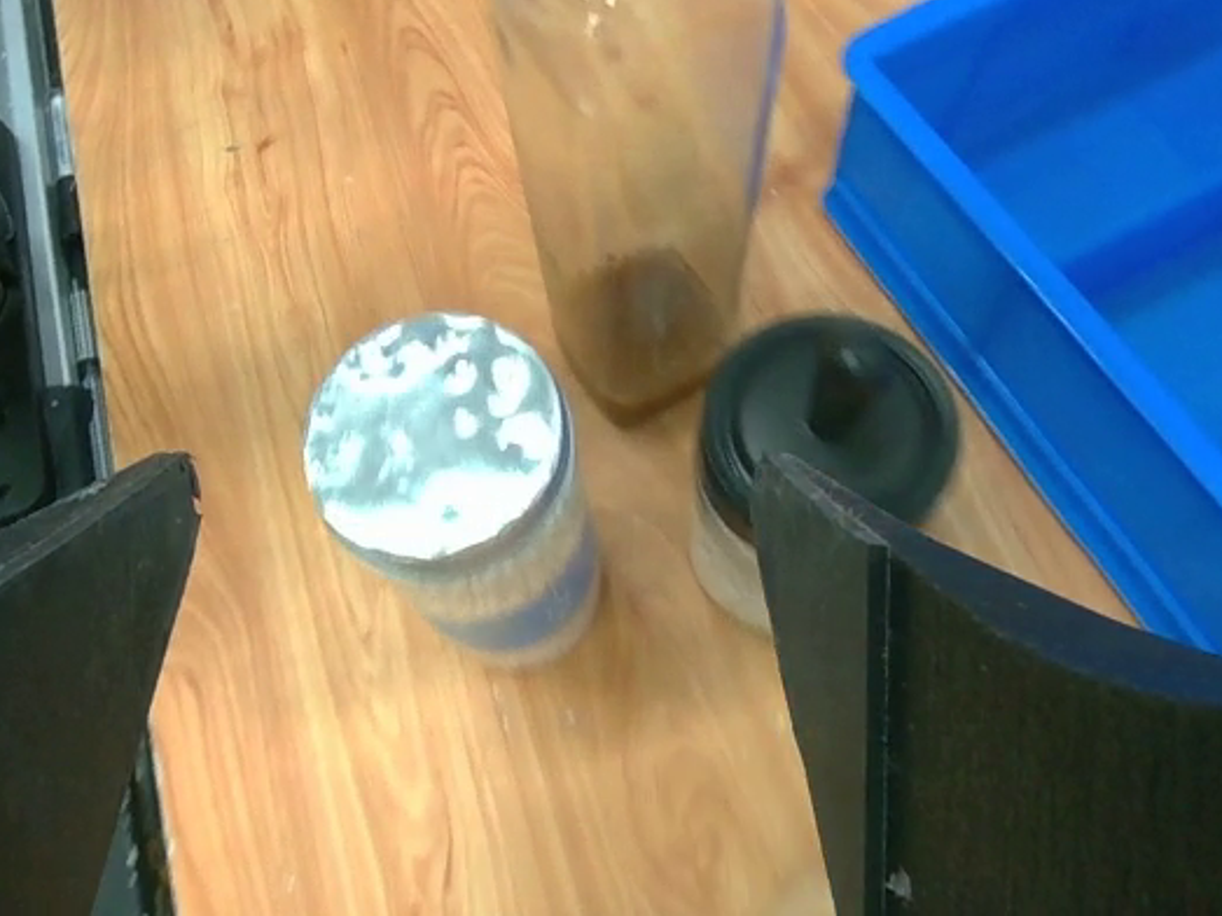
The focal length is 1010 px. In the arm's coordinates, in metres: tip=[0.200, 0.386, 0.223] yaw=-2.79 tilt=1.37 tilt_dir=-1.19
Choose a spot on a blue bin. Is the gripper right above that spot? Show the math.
Blue bin: pixel (1197, 267)
Spot straight below the gripper: (558, 706)
Gap right in the picture ~ 0.233 m
Gap up in the picture ~ 0.145 m
Picture right, in the arm's axes = (cos(yaw), sin(yaw)) = (cos(-2.79), sin(-2.79)) = (-0.939, -0.344)
Picture up, in the arm's axes = (-sin(yaw), cos(yaw)) = (0.344, -0.939)
Move = gap right * picture right + gap up * picture up = 0.233 * (-0.939, -0.344) + 0.145 * (0.344, -0.939) = (-0.169, -0.216) m
Goal = tip + move = (0.200, 0.386) + (-0.169, -0.216) = (0.031, 0.170) m
Distance to move = sqrt((-0.169)**2 + (-0.216)**2) = 0.274 m
Lined up (within 0.02 m)? 0.274 >= 0.02, so no
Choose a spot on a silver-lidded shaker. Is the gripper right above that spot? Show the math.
Silver-lidded shaker: pixel (440, 424)
Spot straight below the gripper: (558, 706)
Gap right in the picture ~ -0.014 m
Gap up in the picture ~ 0.034 m
Picture right, in the arm's axes = (cos(yaw), sin(yaw)) = (cos(-2.79), sin(-2.79)) = (-0.939, -0.344)
Picture up, in the arm's axes = (-sin(yaw), cos(yaw)) = (0.344, -0.939)
Move = gap right * picture right + gap up * picture up = -0.014 * (-0.939, -0.344) + 0.034 * (0.344, -0.939) = (0.025, -0.027) m
Goal = tip + move = (0.200, 0.386) + (0.025, -0.027) = (0.225, 0.359) m
Distance to move = sqrt(0.025**2 + (-0.027)**2) = 0.037 m
Lined up (within 0.02 m)? 0.037 >= 0.02, so no
